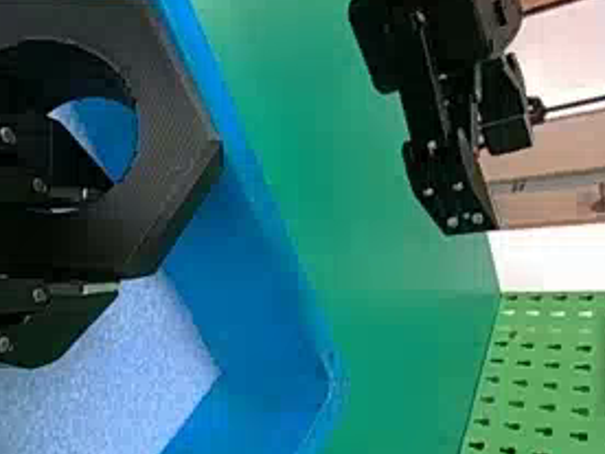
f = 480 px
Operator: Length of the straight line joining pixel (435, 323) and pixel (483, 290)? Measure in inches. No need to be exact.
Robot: 11 inches.
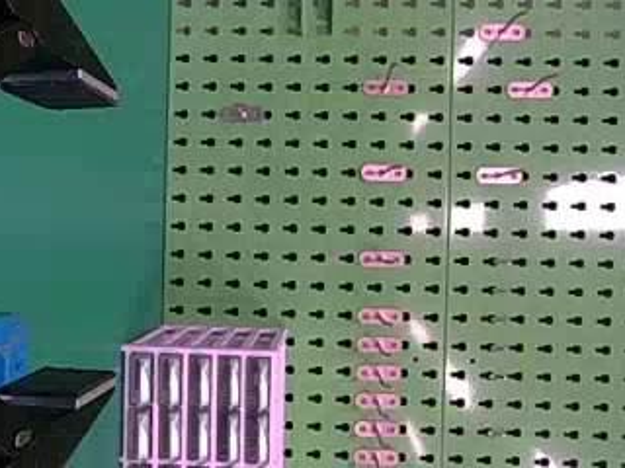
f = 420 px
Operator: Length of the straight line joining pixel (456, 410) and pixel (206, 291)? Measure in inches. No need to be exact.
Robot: 19 inches.
